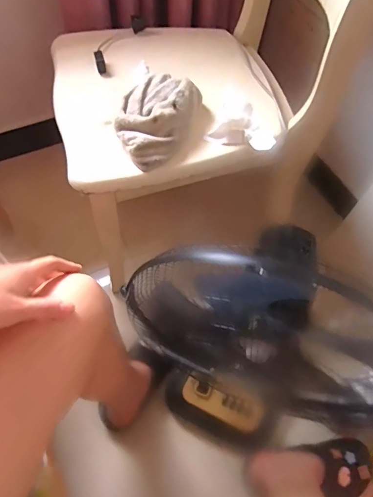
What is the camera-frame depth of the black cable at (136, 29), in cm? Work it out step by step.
Edges: (141, 16), (96, 68)
Actual size across the line of sight ≈ 13.7 cm
Size in pixels = √((141 - 96)² + (68 - 16)²) = 69 px
Focal length ≈ 390 px
Depth = focal length · actual size / size in pixels = 390 · 13.7 / 69 = 77.4 cm
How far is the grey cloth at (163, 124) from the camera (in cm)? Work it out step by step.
Edges: (184, 77), (143, 172)
Actual size across the line of sight ≈ 17.0 cm
Size in pixels = √((184 - 143)² + (172 - 77)²) = 103 px
Depth = focal length · actual size / size in pixels = 390 · 17.0 / 103 = 64.4 cm
